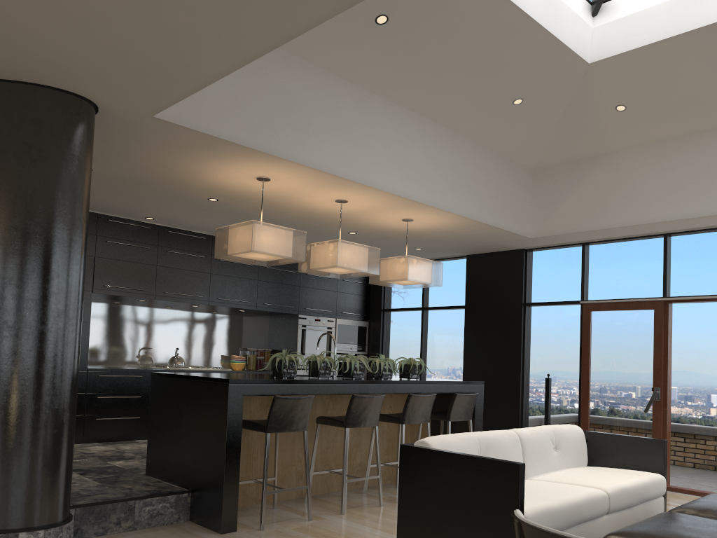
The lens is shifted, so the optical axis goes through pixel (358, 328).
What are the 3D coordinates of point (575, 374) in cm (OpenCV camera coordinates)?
(258, 55, 735)

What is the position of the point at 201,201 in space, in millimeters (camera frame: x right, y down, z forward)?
(-1550, -1250, 6093)

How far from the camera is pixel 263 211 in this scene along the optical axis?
252 inches

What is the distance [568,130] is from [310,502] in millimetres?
4555

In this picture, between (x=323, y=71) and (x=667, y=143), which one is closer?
(x=323, y=71)

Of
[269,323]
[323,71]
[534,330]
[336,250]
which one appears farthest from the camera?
[269,323]

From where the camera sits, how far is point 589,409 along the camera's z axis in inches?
280

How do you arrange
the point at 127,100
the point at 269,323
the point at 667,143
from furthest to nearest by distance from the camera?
the point at 269,323 > the point at 667,143 > the point at 127,100

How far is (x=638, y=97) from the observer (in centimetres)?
570

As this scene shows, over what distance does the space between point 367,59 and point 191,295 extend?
3767 millimetres

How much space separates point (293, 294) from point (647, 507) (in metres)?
5.55

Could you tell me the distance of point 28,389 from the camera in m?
3.47

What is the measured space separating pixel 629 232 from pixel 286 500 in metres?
4.56

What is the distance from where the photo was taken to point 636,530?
299 centimetres

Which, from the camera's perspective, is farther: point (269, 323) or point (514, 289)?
point (269, 323)

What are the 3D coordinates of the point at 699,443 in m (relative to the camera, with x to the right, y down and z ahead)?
(4.42, 1.49, 8.00)

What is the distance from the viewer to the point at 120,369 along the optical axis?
6.92 metres

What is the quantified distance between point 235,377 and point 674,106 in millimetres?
4663

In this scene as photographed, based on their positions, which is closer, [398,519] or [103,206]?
[398,519]

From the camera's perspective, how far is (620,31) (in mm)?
5236

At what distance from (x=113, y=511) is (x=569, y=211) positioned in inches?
215

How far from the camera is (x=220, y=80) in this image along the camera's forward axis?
4.30 metres

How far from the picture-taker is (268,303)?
27.4 feet
